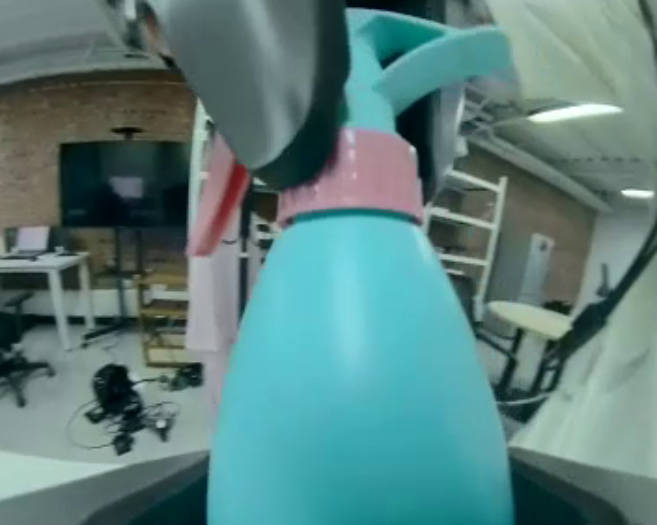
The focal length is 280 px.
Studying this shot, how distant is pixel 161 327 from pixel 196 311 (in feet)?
4.699

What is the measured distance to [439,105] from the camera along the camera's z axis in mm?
76

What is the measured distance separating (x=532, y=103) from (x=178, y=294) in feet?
12.670

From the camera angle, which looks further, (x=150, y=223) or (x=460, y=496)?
(x=150, y=223)

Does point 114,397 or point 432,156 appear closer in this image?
point 432,156

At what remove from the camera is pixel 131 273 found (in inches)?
89.82

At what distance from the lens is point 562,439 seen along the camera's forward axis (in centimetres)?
16.5

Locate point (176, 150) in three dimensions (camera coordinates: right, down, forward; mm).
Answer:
(-1262, -962, 2224)

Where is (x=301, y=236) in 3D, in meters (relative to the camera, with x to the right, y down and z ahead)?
(-0.006, -0.006, 0.063)

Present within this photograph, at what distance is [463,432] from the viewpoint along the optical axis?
44 millimetres

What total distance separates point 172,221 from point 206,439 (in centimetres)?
179.6

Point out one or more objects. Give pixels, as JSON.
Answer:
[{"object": "pink collar", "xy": [346, 180]}]

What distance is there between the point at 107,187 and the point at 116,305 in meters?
1.156

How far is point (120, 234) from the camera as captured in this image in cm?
231.9

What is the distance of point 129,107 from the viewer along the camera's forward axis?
7.611 feet

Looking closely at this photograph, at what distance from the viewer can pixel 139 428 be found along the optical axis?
1.236 meters

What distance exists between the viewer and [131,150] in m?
2.124

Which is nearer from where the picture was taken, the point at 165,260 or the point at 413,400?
the point at 413,400
